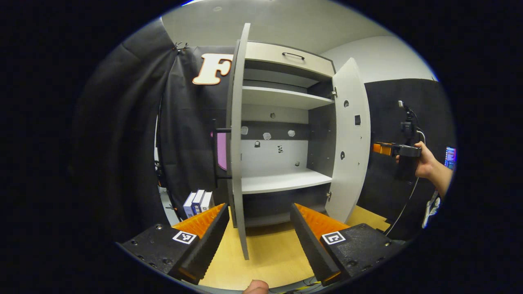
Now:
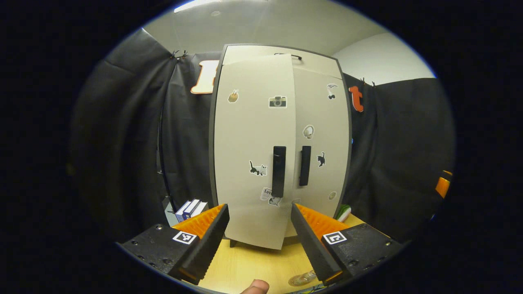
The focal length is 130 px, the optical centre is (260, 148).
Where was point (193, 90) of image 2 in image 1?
[194, 81]
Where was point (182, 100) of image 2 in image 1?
[181, 90]
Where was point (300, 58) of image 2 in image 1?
[303, 58]
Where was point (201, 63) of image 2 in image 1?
[203, 56]
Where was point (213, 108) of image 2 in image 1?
[229, 98]
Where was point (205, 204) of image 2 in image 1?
[210, 194]
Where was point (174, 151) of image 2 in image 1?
[174, 141]
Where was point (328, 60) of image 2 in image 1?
[324, 61]
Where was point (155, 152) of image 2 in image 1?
[153, 143]
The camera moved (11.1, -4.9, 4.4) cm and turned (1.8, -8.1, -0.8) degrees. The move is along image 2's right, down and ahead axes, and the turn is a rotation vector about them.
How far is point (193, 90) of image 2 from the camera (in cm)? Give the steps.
Match in image 1: (194, 81)
Lens distortion: too large to triangulate
Estimated depth ≈ 67.2 cm
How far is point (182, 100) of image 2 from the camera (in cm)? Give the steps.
Match in image 1: (181, 90)
Lens distortion: too large to triangulate
Estimated depth ≈ 67.7 cm
